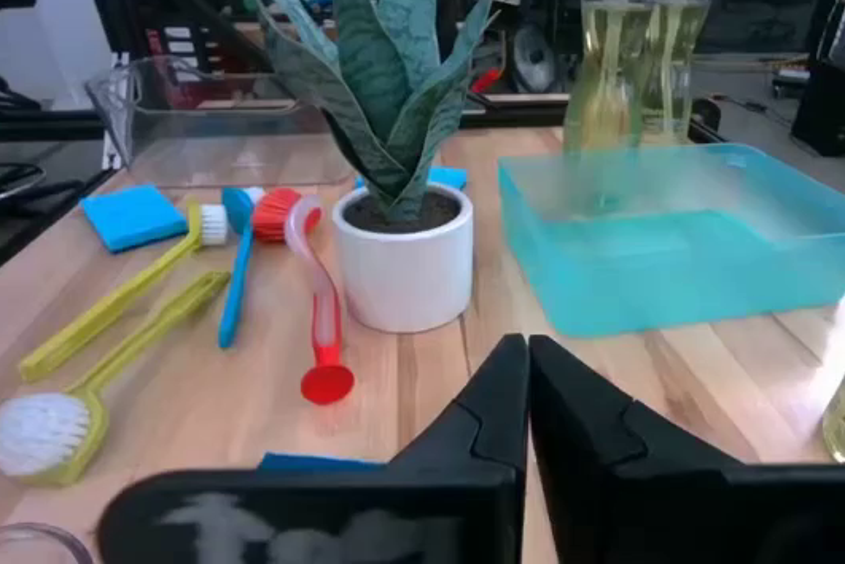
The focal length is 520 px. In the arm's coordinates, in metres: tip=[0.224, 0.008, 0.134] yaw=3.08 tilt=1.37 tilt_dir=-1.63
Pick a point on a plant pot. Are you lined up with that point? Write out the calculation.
Plant pot: pixel (408, 270)
Going straight down, the gripper lands: below the image
Gap right in the image ≈ -0.064 m
Gap up in the image ≈ 0.196 m
Image right, in the arm's axes = (cos(yaw), sin(yaw)) = (cos(3.08), sin(3.08)) = (-0.998, 0.062)
Image up, in the arm's axes = (-sin(yaw), cos(yaw)) = (-0.062, -0.998)
Move = gap right × image right + gap up × image up = -0.064 × (-0.998, 0.062) + 0.196 × (-0.062, -0.998) = (0.052, -0.200) m
Goal = tip + move = (0.224, 0.008) + (0.052, -0.200) = (0.276, -0.192) m
Distance to move = √(0.052² + (-0.200)²) = 0.207 m
Lined up (within 0.02 m)? 0.207 ≥ 0.02, so no
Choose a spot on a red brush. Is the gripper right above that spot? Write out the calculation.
Red brush: pixel (274, 206)
Going straight down, the gripper lands: below the image
Gap right in the image ≈ -0.202 m
Gap up in the image ≈ 0.331 m
Image right, in the arm's axes = (cos(yaw), sin(yaw)) = (cos(3.08), sin(3.08)) = (-0.998, 0.062)
Image up, in the arm's axes = (-sin(yaw), cos(yaw)) = (-0.062, -0.998)
Move = gap right × image right + gap up × image up = -0.202 × (-0.998, 0.062) + 0.331 × (-0.062, -0.998) = (0.181, -0.343) m
Goal = tip + move = (0.224, 0.008) + (0.181, -0.343) = (0.405, -0.335) m
Distance to move = √(0.181² + (-0.343)²) = 0.388 m
Lined up (within 0.02 m)? 0.388 ≥ 0.02, so no
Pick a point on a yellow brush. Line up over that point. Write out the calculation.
Yellow brush: pixel (207, 215)
Going straight down, the gripper lands: below the image
Gap right in the image ≈ -0.252 m
Gap up in the image ≈ 0.311 m
Image right, in the arm's axes = (cos(yaw), sin(yaw)) = (cos(3.08), sin(3.08)) = (-0.998, 0.062)
Image up, in the arm's axes = (-sin(yaw), cos(yaw)) = (-0.062, -0.998)
Move = gap right × image right + gap up × image up = -0.252 × (-0.998, 0.062) + 0.311 × (-0.062, -0.998) = (0.232, -0.326) m
Goal = tip + move = (0.224, 0.008) + (0.232, -0.326) = (0.456, -0.318) m
Distance to move = √(0.232² + (-0.326)²) = 0.400 m
Lined up to begin with (within 0.02 m)? 0.400 ≥ 0.02, so no
